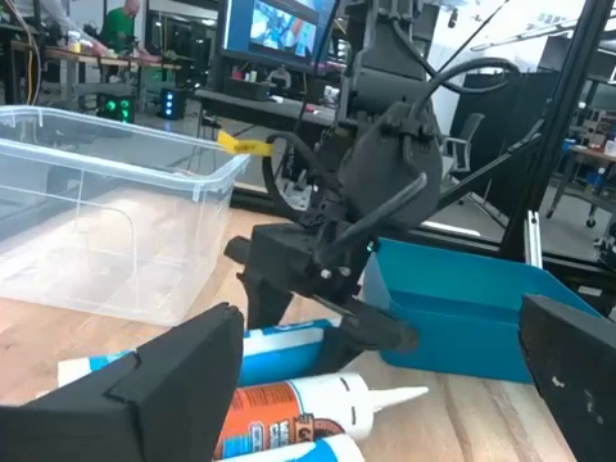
Input: Need depth of pixel 130,152 from the camera. Tell me briefly.
Output: 51.9 cm.
Input: Give me the depth of pixel 596,111. Tell me briefly.
Output: Somewhere near 419.4 cm.
Input: What distance is there between pixel 478,392 and pixel 130,152? Tell me briefly.
Output: That's roughly 47.2 cm.
Input: Can you measure pixel 531,430 to pixel 64,41? Tell me briefly.
Output: Around 447.0 cm.
Input: Pixel 478,392 nearer to the lens than pixel 64,41?
Output: Yes
